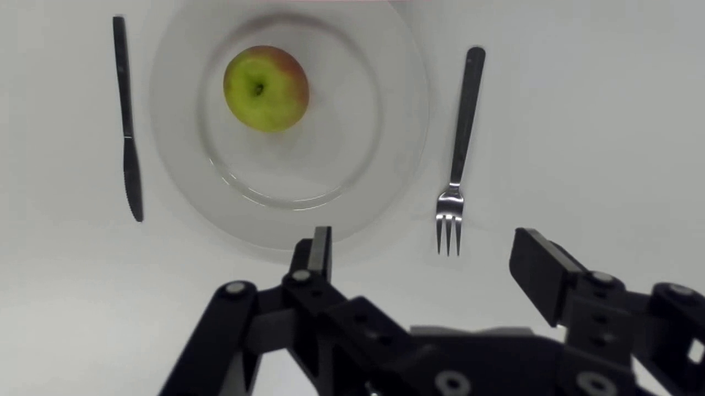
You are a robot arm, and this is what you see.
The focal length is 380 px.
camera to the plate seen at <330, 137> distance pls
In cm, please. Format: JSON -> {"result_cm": 35.6}
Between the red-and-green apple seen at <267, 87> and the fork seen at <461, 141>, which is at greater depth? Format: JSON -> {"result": "fork"}
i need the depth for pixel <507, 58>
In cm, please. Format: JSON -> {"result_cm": 33.3}
